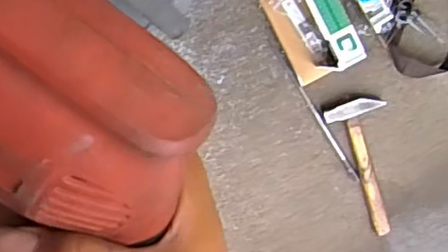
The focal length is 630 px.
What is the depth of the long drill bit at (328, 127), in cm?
114.4
